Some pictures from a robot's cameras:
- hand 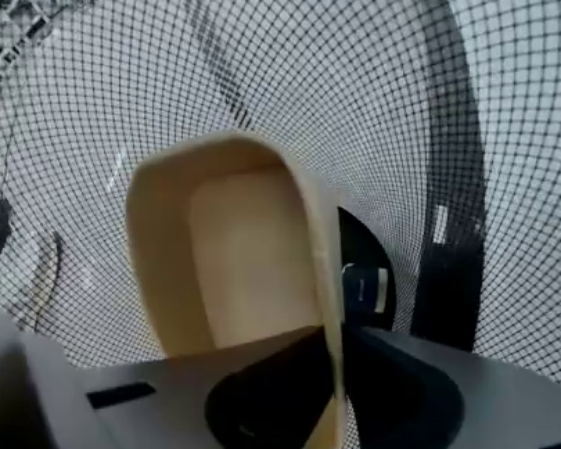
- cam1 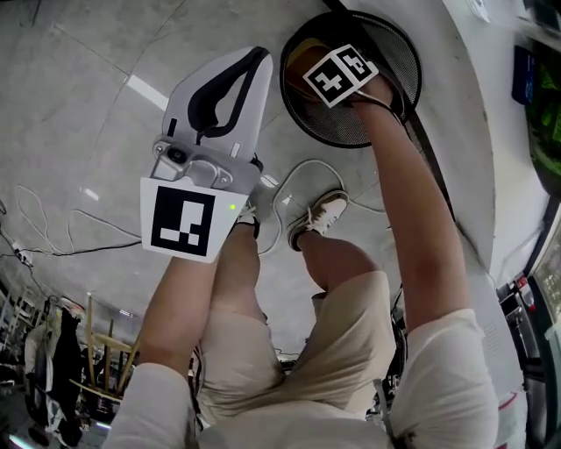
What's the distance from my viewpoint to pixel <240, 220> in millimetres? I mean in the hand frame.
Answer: Around 139 millimeters.
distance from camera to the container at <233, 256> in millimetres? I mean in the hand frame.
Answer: Around 144 millimeters.
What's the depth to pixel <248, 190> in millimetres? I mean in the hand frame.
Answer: Around 135 millimeters.
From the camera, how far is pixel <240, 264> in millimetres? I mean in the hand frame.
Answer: Around 143 millimeters.
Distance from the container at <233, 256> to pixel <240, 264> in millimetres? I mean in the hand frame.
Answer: Around 7 millimeters.
